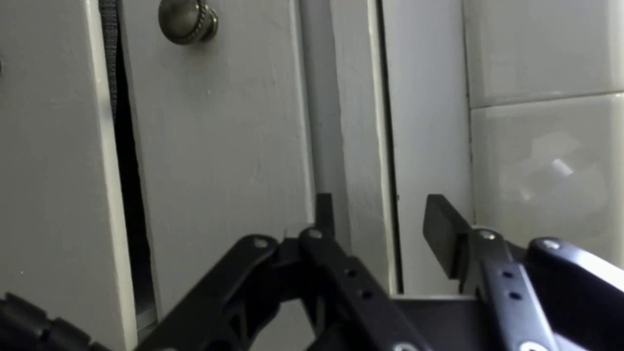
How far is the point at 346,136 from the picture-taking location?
0.178 meters

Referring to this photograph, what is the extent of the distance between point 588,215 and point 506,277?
0.100 m

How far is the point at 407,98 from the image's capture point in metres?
0.188

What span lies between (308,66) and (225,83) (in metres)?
0.047

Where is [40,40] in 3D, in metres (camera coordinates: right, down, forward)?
(-0.178, -0.089, 0.232)

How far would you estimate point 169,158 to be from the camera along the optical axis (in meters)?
0.220

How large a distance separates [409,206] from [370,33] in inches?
3.57

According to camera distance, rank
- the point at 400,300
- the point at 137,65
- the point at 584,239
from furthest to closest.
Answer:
the point at 137,65 → the point at 584,239 → the point at 400,300

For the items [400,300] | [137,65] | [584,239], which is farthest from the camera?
[137,65]

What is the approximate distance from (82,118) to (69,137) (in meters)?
0.016

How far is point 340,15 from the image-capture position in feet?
0.572

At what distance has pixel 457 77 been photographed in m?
0.179

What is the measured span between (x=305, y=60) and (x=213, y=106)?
59 mm

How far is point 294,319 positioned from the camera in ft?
0.691

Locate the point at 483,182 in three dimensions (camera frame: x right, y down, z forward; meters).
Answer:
(0.084, 0.003, 0.178)

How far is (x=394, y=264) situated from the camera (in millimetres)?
194

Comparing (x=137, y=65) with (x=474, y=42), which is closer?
(x=474, y=42)

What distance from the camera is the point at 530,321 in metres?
0.077

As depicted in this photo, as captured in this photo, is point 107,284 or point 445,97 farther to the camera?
point 107,284

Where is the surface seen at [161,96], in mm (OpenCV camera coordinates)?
(-92, -49, 216)

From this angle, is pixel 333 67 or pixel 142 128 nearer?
pixel 333 67

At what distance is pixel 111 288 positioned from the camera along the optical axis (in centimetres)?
23.5

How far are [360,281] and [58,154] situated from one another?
0.235 meters
